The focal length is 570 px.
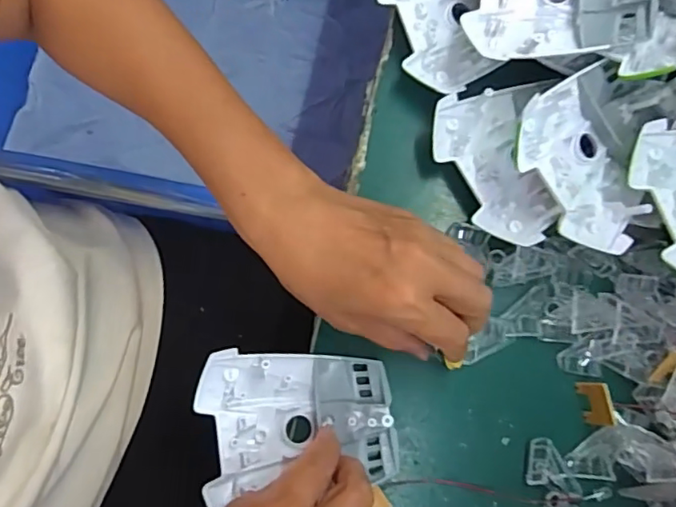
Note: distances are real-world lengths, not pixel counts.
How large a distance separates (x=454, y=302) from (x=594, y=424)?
0.428 feet

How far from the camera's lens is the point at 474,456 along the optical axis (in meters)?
0.348

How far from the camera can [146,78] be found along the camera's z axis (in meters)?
0.299

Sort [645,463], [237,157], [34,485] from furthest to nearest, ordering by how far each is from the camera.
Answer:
1. [34,485]
2. [645,463]
3. [237,157]

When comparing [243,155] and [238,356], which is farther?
[238,356]

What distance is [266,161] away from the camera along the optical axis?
303 millimetres

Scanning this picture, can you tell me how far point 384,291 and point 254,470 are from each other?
0.142 m

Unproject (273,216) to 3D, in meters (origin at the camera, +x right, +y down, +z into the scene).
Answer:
(-0.034, -0.020, 0.293)

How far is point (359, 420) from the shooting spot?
343 mm

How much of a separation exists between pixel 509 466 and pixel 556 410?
4.5cm

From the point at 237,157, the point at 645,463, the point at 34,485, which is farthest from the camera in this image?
the point at 34,485

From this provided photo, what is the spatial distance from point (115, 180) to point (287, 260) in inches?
7.87

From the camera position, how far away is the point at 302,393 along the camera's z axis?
0.344m

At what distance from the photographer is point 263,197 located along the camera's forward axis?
0.966 ft

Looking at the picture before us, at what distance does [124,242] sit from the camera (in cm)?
46.9

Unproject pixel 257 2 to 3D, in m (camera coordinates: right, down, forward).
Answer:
(-0.117, -0.362, 0.804)

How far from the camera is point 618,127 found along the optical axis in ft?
1.155

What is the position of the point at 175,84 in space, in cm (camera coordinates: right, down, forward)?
(-8.7, -9.1, 30.0)

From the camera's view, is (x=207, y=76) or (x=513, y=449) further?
(x=513, y=449)

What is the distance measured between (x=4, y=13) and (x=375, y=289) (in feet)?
0.822

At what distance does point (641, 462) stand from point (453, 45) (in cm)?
28.2

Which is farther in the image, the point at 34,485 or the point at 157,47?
the point at 34,485

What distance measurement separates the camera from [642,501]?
34.1cm
